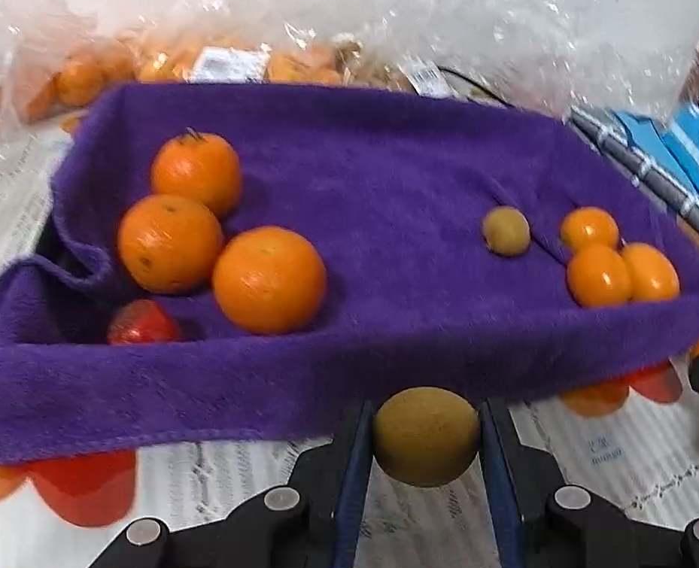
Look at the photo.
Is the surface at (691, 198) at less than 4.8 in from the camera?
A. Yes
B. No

B

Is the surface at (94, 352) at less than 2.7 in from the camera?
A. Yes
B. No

B

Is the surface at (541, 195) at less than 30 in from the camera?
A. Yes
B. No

A

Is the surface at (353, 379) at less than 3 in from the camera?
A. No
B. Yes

A

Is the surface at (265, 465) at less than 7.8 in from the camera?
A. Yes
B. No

A

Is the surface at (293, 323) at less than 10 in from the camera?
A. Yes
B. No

A

